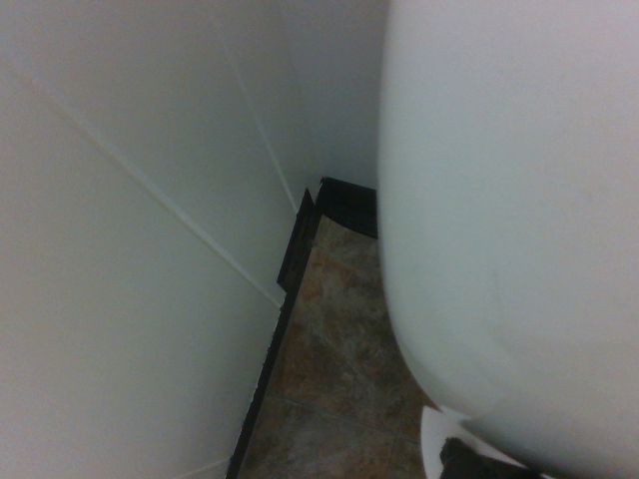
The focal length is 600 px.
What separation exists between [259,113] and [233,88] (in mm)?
63

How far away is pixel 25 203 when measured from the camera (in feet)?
0.773

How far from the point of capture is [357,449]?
781 millimetres

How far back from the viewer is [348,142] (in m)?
0.630

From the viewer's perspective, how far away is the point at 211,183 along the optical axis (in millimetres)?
408

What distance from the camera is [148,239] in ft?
1.120

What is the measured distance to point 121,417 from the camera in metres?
0.369

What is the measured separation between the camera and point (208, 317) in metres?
0.474

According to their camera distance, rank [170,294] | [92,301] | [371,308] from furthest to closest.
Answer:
[371,308]
[170,294]
[92,301]

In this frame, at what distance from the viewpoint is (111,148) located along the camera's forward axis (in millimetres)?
282

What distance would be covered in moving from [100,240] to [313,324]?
1.775ft

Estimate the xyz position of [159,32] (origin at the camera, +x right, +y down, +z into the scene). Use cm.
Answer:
(-7.8, -9.8, 29.6)

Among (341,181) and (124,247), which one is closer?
(124,247)

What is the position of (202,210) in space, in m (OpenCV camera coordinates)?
(-0.079, -0.016, 0.405)

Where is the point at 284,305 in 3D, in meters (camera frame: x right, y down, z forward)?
(-0.045, 0.087, 0.732)

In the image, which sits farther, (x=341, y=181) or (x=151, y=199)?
(x=341, y=181)

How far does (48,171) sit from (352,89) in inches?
13.10

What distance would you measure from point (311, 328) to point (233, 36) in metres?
0.500

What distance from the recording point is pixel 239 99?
0.417 m

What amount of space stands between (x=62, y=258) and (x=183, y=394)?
0.755 ft

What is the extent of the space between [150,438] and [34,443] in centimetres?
15.0

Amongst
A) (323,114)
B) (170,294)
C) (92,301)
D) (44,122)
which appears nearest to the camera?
(44,122)

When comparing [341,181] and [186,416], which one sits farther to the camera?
[341,181]
